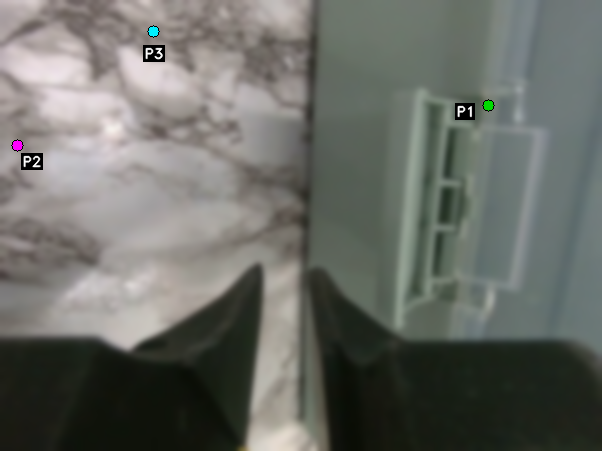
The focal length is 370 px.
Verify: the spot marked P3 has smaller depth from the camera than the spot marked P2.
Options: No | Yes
No
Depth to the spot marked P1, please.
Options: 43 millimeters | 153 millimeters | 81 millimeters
153 millimeters
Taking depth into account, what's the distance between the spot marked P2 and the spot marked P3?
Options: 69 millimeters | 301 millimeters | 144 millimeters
69 millimeters
